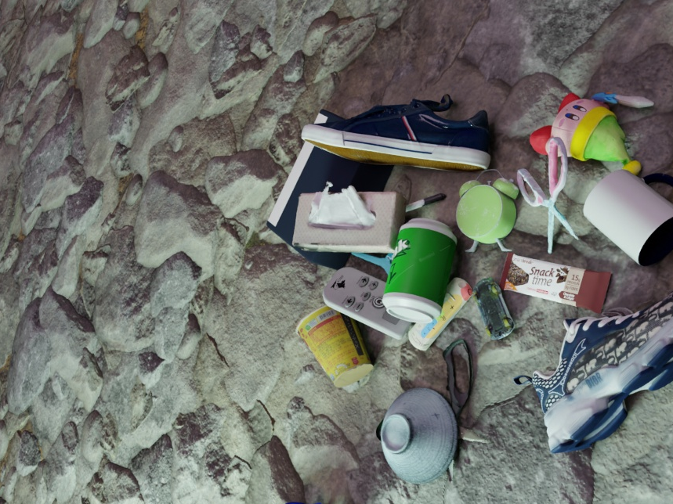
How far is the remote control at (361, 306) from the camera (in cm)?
111.0
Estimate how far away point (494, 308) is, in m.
1.00
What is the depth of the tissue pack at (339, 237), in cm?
112.3
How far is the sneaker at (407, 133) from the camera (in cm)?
109.7
